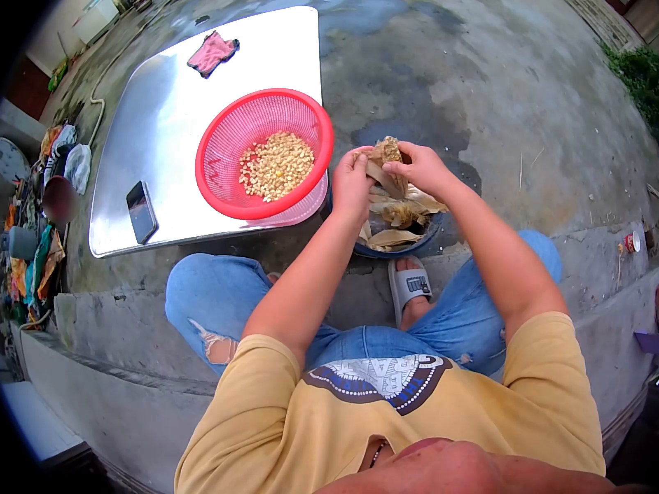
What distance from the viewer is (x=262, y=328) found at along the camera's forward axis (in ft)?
1.08

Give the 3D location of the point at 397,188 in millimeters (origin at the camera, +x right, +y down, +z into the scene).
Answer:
(136, -117, 489)

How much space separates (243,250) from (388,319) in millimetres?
631

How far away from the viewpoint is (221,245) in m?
1.04

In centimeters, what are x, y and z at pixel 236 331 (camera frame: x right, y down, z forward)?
(-14.3, 12.6, 35.0)

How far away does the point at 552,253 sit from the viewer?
0.983 ft

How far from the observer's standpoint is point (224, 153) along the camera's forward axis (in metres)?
0.46

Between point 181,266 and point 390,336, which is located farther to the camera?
point 390,336

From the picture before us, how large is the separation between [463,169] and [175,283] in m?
1.12

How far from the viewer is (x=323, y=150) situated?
38.7cm

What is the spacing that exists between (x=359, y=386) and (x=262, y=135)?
48.9 centimetres

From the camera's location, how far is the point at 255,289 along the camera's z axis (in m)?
0.39

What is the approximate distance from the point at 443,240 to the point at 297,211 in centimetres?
69.6

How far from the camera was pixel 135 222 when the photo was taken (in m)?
0.49

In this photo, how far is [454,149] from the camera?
0.99 meters

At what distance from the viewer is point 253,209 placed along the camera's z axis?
1.261 ft

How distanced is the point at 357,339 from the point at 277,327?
0.15 metres

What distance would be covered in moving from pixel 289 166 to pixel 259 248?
624 mm

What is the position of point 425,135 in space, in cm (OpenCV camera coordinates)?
(41.7, -49.8, 99.4)
